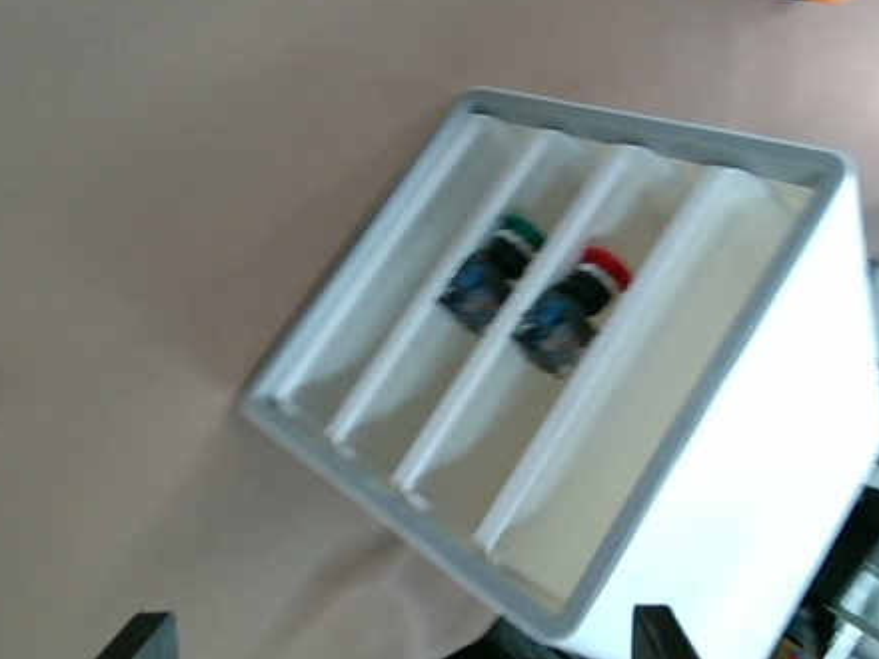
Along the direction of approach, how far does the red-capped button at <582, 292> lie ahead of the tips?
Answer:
~305 millimeters
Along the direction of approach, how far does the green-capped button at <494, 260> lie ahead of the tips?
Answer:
~341 millimeters
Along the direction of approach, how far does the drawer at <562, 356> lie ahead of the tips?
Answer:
~297 millimeters
